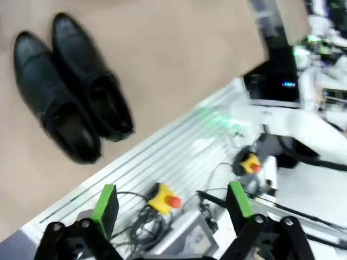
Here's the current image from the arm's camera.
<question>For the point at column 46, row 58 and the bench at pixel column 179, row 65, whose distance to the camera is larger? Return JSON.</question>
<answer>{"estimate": "bench at pixel column 179, row 65"}</answer>
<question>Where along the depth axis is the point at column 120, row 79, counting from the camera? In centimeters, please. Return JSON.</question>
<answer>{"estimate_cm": 40.0}</answer>
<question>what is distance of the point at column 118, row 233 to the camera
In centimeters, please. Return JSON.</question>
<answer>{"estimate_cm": 54.2}</answer>
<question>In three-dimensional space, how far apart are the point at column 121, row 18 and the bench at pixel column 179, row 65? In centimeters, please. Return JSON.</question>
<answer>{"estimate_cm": 19.0}</answer>
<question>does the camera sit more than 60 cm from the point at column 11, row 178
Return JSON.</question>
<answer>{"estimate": false}</answer>
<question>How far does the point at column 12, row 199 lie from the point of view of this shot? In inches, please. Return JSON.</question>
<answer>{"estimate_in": 11.0}</answer>
